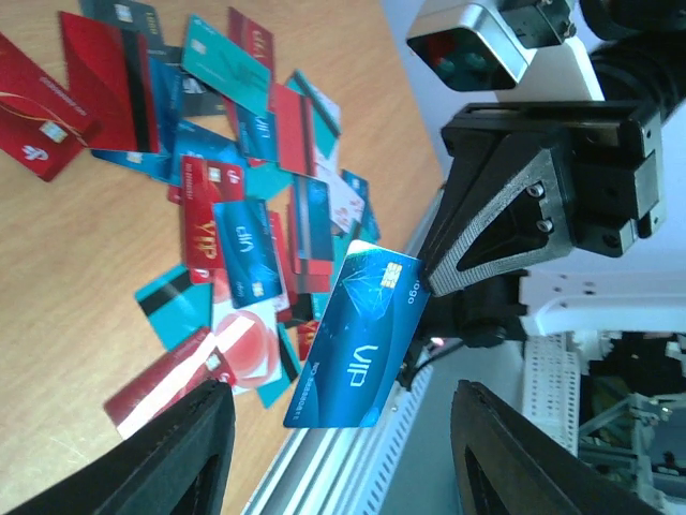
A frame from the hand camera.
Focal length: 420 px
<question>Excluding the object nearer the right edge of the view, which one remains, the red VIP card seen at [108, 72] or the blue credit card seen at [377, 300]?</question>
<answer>the red VIP card</answer>
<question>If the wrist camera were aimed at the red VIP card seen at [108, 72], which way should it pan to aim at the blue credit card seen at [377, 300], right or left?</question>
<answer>right</answer>
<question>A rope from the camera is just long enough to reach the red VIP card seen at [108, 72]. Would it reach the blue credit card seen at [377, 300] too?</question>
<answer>yes</answer>
